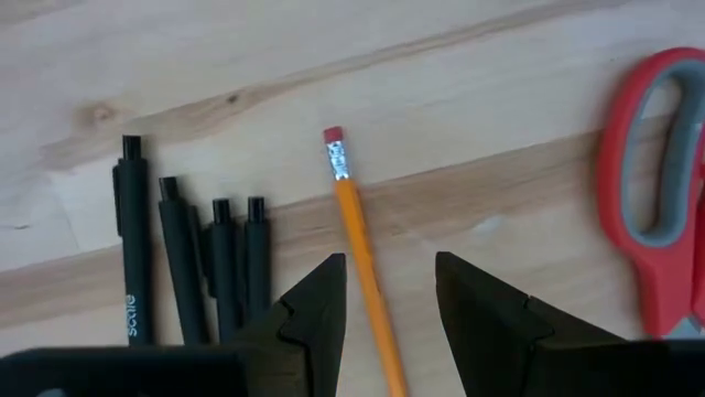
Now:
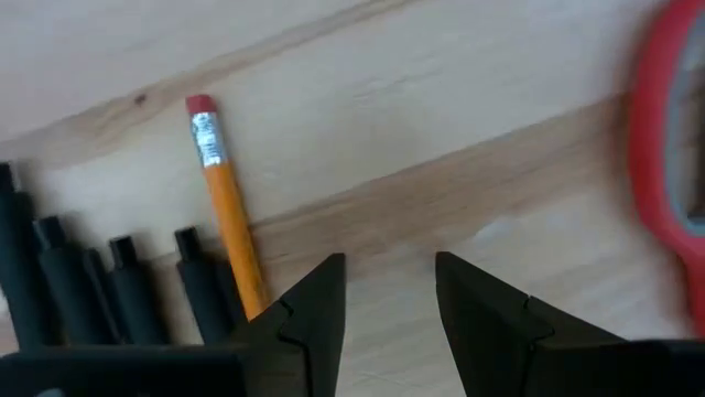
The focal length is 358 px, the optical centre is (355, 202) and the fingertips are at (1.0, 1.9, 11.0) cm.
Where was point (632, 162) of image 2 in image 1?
[599, 186]
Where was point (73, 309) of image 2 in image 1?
[176, 248]
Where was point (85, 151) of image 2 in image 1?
[190, 132]
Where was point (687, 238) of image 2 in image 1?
[640, 251]
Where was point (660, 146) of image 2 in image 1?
[620, 174]
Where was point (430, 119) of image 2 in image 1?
[450, 134]
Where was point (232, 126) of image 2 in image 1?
[295, 124]
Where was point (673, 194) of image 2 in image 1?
[627, 216]
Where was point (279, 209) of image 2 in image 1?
[325, 190]
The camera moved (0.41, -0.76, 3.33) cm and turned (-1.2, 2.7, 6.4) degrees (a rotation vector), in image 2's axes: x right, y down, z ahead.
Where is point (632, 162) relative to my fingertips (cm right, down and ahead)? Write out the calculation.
Same point in image 1: (599, 186)
Lens distortion: small
With the camera's turn undone = (599, 186) rotated by (1.2, -2.7, -6.4) degrees = (572, 154)
Disparity in x = 572 − 632 = -60 px
Pixels from centre = 572 − 355 = 217 px
Depth = (focal length × move right − pixels from centre × move ahead) ÷ disparity = (358 × 0.41 − 217 × 3.33) ÷ (-60) = (146.78 − 722.61) ÷ (-60) = -575.83 ÷ (-60) = 9.6 cm
Right of the camera = (x − centre x) × depth ÷ focal length = (632 − 355) × 9.6 ÷ 358 = 7.4 cm
Down from the camera = (y − centre y) × depth ÷ focal length = (162 − 202) × 9.6 ÷ 358 = -1.1 cm
From the fingertips = (right, down, depth) − fingertips = (7.4, -1.1, 9.6) − (1.0, 1.9, 11.0) = (6.4, -3.0, -1.4) cm
Is that point where the fingertips would close? no
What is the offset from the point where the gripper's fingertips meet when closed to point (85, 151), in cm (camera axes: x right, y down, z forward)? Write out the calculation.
Same point in image 1: (190, 132)
Lens distortion: small
With the camera's turn undone = (190, 132) rotated by (1.2, -2.7, -6.4) degrees = (161, 143)
Disparity in x = 161 − 85 = 76 px
Pixels from centre = 161 − 355 = -194 px
Depth = (focal length × move right − pixels from centre × move ahead) ÷ disparity = (358 × 0.41 − (-194) × 3.33) ÷ 76 = (146.78 − (-646.02)) ÷ 76 = 792.8 ÷ 76 = 10.4 cm
Right of the camera ≈ -8.0 cm
Down from the camera ≈ -1.5 cm
From the fingertips = (right, down, depth) − fingertips = (-8.0, -1.5, 10.4) − (1.0, 1.9, 11.0) = (-9.0, -3.4, -0.6) cm
Is that point where the fingertips would close? no
